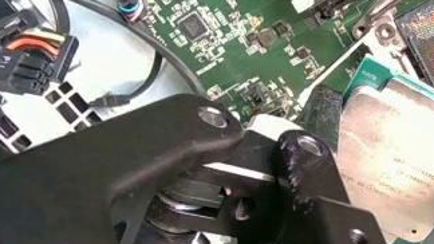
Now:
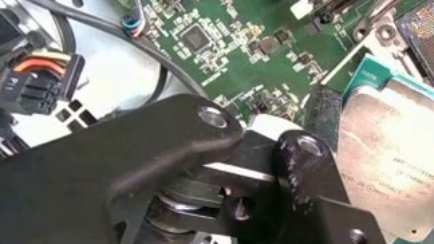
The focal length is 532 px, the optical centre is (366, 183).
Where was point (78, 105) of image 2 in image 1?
[68, 87]
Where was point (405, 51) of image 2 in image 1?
[403, 51]
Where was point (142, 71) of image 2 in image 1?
[136, 56]
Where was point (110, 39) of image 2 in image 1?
[105, 22]
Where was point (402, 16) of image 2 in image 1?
[402, 16]
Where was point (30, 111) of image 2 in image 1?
[21, 91]
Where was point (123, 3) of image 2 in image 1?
out of view
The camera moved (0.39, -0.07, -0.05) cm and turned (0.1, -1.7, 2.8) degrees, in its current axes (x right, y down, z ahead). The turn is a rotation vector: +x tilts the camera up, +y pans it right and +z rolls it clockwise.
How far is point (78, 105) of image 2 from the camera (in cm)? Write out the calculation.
Match in image 1: (68, 87)
Lens distortion: small
Corrected for the turn = (68, 87) rotated by (-0.1, 1.7, -2.8) degrees = (84, 104)
Parallax in x = 84 - 78 = 6 px, too small to triangulate
Depth by eye: about 29.9 cm
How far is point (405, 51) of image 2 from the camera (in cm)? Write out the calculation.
Match in image 1: (403, 51)
Lens distortion: small
Corrected for the turn = (403, 51) rotated by (-0.1, 1.7, -2.8) degrees = (412, 50)
Parallax in x = 412 - 405 = 7 px, too small to triangulate
Depth by eye: about 27.1 cm
